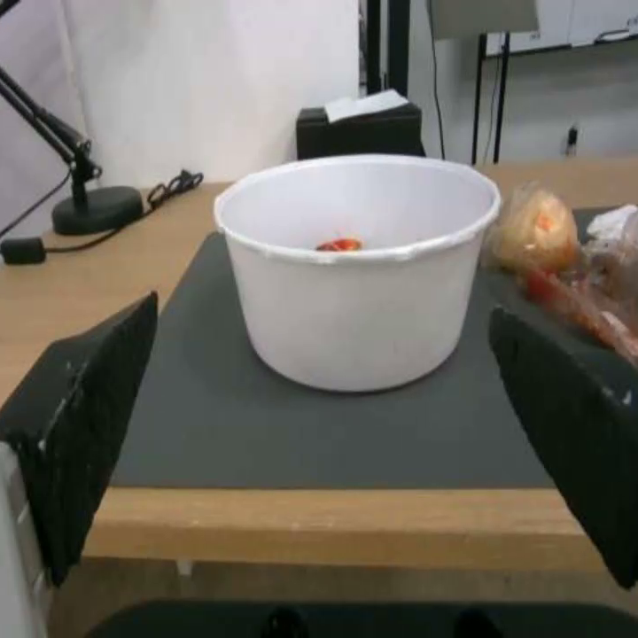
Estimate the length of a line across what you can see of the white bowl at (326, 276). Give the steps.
True size: about 17.1 cm
Edges: (236, 285), (476, 262)
Size in the image = sqrt((476 - 236)^2 + (285 - 262)^2) = 241 px
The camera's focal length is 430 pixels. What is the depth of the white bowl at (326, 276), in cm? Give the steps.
Distance = focal length * true size / size in the image = 430 * 17.1 / 241 = 30.5 cm
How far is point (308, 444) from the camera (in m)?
0.286
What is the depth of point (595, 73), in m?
2.700
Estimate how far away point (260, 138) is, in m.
0.828
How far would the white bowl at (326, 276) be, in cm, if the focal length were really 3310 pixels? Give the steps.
Distance = focal length * true size / size in the image = 3310 * 17.1 / 241 = 234.9 cm
